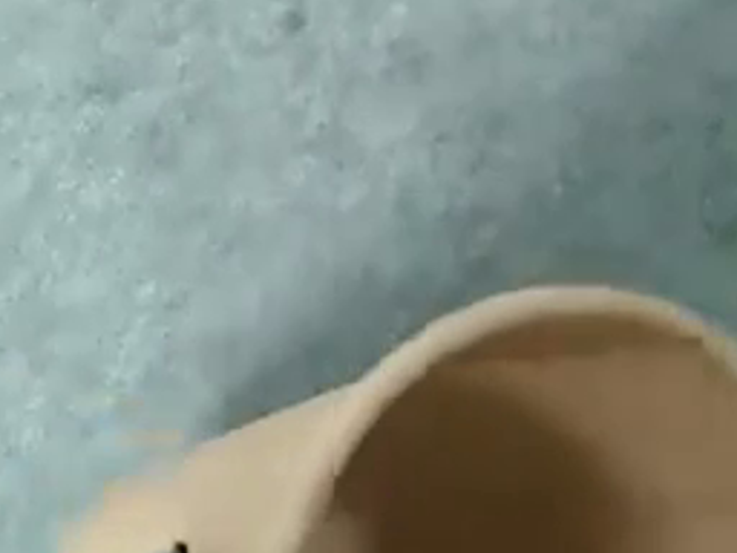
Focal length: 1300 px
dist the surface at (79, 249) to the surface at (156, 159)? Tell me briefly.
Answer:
approx 0.8 inches
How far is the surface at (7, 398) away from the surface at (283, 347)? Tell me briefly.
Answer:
Roughly 1.9 inches.
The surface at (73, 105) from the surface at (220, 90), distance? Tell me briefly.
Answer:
It's about 1.0 inches.
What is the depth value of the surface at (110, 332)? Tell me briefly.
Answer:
The camera is 8.8 inches from the surface at (110, 332).
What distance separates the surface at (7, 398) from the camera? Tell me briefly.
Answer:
Roughly 8.8 inches.
